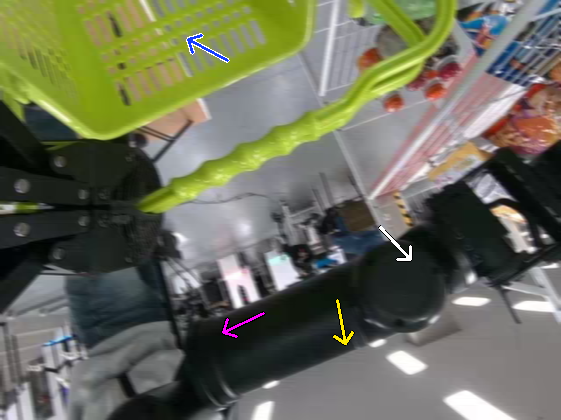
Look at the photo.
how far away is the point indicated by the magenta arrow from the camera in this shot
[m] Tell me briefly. About 0.289 metres.
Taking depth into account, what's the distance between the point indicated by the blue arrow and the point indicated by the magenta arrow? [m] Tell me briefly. roughly 0.267 metres
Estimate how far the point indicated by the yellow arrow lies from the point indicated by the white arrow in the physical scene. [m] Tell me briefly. Around 0.087 metres, point to point.
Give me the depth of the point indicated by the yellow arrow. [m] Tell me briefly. 0.280 metres, roughly.
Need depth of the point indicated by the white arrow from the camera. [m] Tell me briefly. Maybe 0.280 metres.
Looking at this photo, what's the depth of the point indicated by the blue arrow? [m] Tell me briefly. 0.319 metres, roughly.
